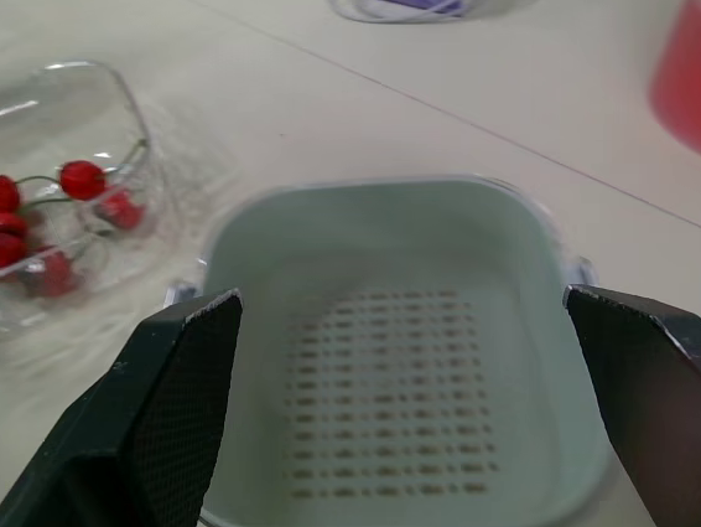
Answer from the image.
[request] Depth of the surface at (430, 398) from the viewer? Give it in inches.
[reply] Approximately 8.8 in.
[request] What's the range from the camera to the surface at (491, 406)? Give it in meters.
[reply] 0.216 m, roughly.
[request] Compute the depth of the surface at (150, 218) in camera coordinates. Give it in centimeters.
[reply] I'd say 33.4 cm.
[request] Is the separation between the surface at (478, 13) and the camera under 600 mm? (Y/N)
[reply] Y.
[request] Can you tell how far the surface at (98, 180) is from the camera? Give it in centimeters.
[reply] It's roughly 33.9 cm from the lens.
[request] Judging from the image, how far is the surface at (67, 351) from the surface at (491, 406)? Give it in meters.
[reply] Approximately 0.232 m.
